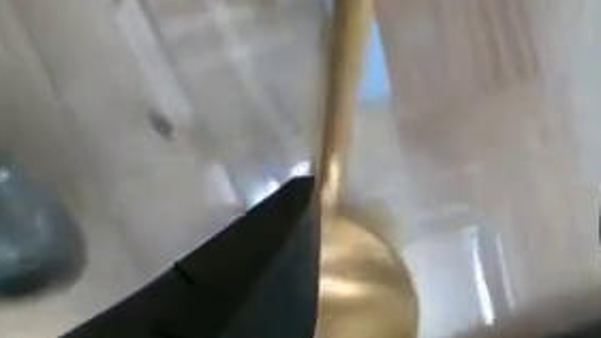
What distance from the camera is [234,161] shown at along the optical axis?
160 mm

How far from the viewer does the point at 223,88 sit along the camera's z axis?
0.149 m

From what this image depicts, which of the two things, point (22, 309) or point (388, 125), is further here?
point (22, 309)

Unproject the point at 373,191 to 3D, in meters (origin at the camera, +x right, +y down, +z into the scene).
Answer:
(0.018, 0.005, 0.171)

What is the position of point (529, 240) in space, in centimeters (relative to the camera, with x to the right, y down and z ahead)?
(6.4, 2.0, 18.8)

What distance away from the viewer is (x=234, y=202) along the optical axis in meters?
0.168

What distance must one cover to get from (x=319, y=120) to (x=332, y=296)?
5.2 centimetres

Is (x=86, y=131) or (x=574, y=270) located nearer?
(x=86, y=131)

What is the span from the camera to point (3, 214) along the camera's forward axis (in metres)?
0.161

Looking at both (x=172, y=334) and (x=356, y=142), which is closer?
(x=172, y=334)

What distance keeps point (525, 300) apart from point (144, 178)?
0.115 m

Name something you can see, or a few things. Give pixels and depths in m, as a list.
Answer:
- gold spoon (362, 311): 0.191 m

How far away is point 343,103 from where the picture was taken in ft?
0.504

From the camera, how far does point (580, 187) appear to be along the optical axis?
7.03 inches

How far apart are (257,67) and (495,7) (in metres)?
0.053

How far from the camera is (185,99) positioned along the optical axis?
14.9 centimetres

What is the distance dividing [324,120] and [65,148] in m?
0.054

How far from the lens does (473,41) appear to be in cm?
14.9
